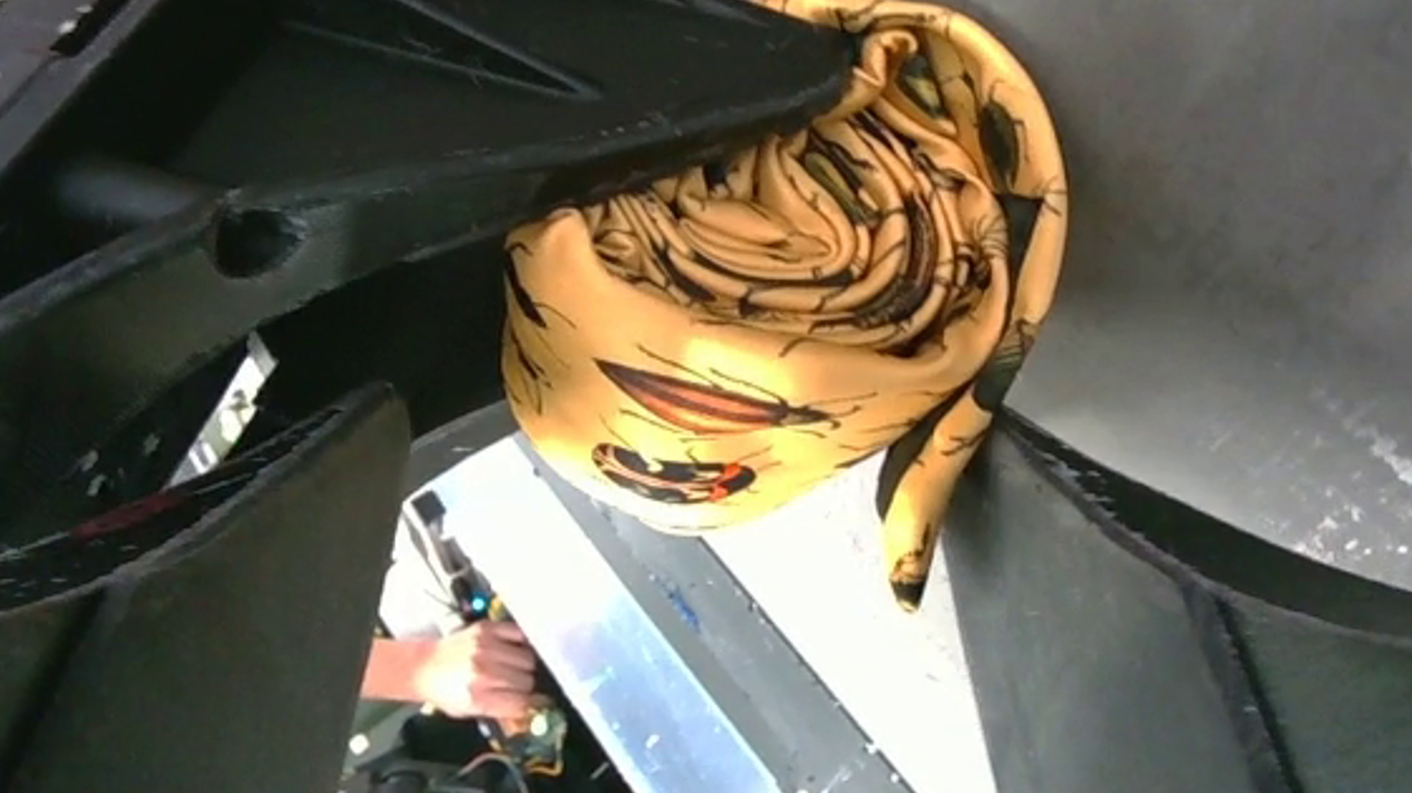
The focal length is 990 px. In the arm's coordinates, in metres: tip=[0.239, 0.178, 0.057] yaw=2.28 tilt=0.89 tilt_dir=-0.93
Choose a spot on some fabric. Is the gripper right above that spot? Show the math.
Fabric: at (728, 333)
Spot straight below the gripper: (667, 401)
Error right in the image ≈ 0.016 m
Error up in the image ≈ 0.034 m
Image right, in the arm's axes = (cos(yaw), sin(yaw)) = (cos(2.28), sin(2.28)) = (-0.651, 0.759)
Image up, in the arm's axes = (-sin(yaw), cos(yaw)) = (-0.759, -0.651)
Move = error right × image right + error up × image up = 0.016 × (-0.651, 0.759) + 0.034 × (-0.759, -0.651) = (-0.036, -0.010) m
New position = tip + move = (0.239, 0.178) + (-0.036, -0.010) = (0.203, 0.168) m
Distance to move = √((-0.036)² + (-0.010)²) = 0.037 m
Lined up (within 0.02 m)? 0.037 ≥ 0.02, so no
